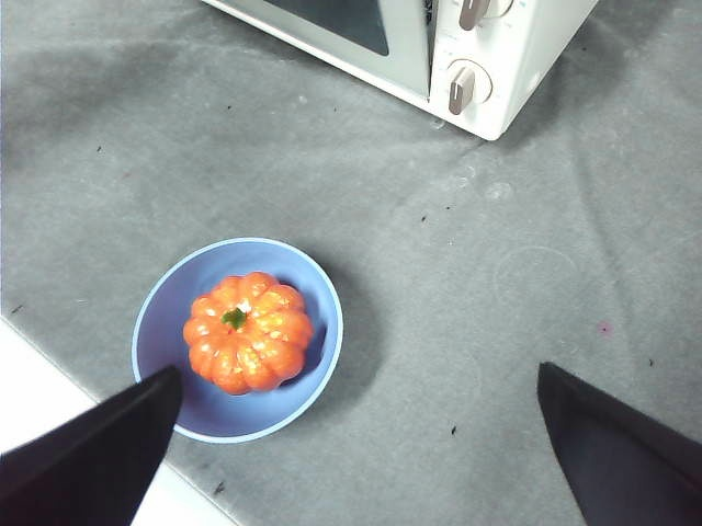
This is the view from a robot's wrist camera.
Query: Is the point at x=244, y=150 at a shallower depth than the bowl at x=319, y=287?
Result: no
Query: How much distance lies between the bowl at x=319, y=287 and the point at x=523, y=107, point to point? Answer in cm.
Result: 25.5
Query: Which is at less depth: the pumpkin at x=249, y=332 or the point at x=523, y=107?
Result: pumpkin at x=249, y=332
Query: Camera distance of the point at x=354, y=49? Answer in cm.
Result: 41.6
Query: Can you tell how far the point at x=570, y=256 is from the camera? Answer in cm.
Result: 38.3
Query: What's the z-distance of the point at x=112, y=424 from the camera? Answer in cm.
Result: 9.3
